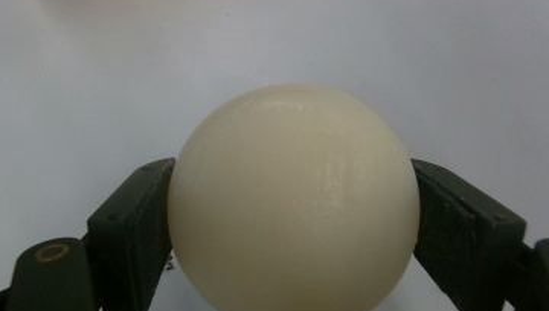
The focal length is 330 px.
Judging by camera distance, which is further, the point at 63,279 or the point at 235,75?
the point at 235,75

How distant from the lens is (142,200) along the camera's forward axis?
0.073 m

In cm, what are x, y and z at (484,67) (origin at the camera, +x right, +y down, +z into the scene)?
(8.7, -3.6, 14.1)

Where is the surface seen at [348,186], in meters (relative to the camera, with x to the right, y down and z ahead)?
(0.017, 0.007, 0.076)

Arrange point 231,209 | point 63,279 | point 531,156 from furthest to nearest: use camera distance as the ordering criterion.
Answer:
point 531,156
point 231,209
point 63,279

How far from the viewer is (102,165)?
144 millimetres

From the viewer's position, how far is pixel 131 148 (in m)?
0.144

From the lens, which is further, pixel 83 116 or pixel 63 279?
pixel 83 116

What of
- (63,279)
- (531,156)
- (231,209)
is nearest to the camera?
(63,279)

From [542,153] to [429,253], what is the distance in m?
0.091

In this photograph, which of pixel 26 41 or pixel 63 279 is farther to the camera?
pixel 26 41

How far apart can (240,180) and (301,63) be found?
0.085 metres

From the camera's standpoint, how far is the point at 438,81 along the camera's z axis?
0.141 metres

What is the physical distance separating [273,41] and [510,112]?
0.335 ft

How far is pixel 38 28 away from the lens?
0.151 m

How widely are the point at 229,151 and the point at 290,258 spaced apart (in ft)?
0.092

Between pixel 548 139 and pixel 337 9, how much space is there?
0.332ft

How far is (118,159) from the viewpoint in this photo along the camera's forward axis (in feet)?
0.472

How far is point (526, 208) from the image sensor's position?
13.6 cm

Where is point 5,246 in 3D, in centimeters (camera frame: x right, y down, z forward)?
(-12.1, 4.1, 14.2)

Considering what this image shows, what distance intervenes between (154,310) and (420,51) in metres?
0.157

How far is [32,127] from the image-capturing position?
0.480 feet

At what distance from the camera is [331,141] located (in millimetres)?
77
